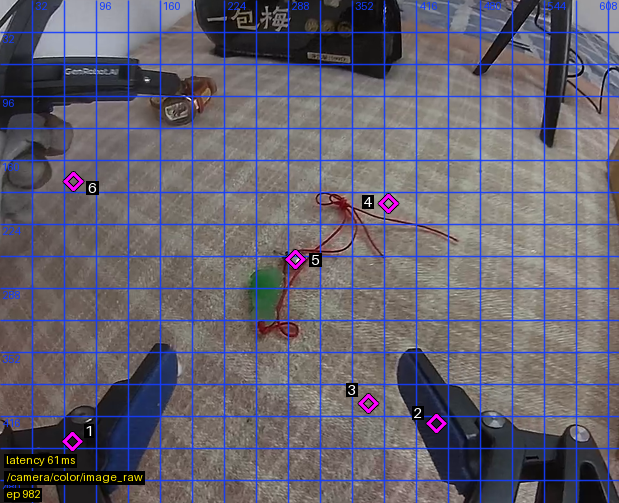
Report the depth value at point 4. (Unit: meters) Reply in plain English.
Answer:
The camera is separated from point 4 by 0.190 m.
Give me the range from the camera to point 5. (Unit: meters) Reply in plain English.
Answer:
The depth at point 5 is 0.166 m.
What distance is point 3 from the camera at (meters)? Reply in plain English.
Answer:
The camera sees point 3 at a depth of 0.127 m.
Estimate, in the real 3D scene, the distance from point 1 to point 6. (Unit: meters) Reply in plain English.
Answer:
The estimated distance from point 6 to point 1 is 0.255 m.
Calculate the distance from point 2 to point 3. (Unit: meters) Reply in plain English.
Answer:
In the real scene, point 2 and point 3 are separated by 0.054 m, point to point.
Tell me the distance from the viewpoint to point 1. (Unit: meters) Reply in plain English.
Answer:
Measured from the camera, point 1 is 0.052 m away.
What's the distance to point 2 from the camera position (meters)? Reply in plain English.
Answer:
From the viewpoint of this photo, point 2 is 0.077 m away.
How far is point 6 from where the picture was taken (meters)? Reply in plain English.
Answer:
The depth of point 6 is 0.231 m.
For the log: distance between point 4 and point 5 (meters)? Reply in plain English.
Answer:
A straight line from point 4 to point 5 would be 0.067 m long.
